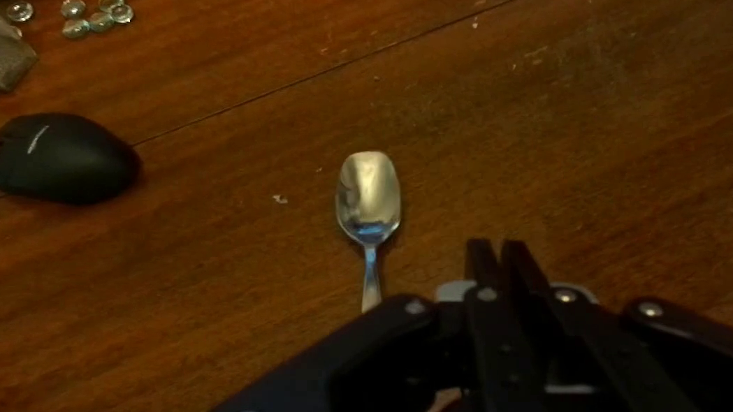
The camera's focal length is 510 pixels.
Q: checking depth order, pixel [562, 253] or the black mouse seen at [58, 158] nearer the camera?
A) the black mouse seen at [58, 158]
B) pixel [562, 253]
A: B
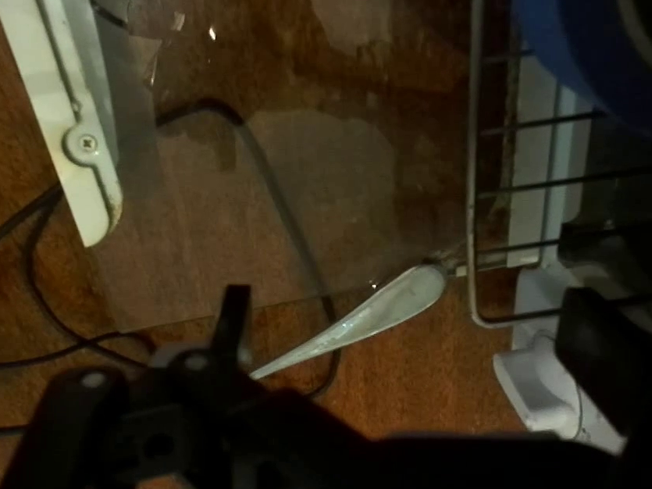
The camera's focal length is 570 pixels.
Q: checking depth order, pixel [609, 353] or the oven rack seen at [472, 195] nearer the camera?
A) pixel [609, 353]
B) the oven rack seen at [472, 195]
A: A
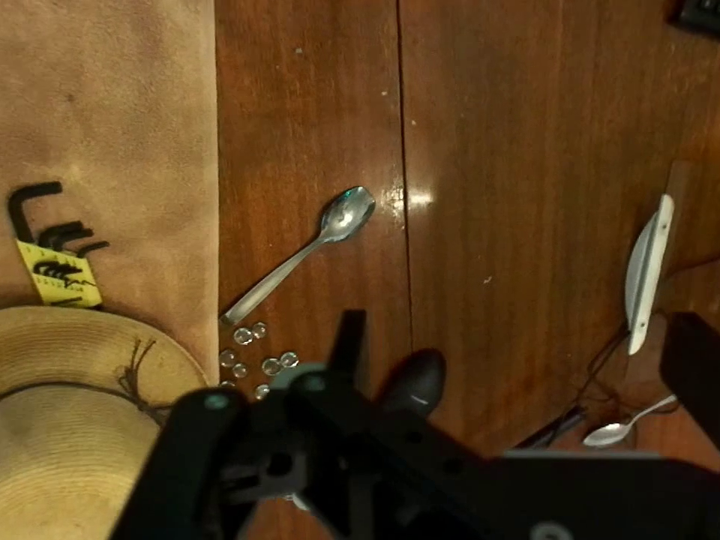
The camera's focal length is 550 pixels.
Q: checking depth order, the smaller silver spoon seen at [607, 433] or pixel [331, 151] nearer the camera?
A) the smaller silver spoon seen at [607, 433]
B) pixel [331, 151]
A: B
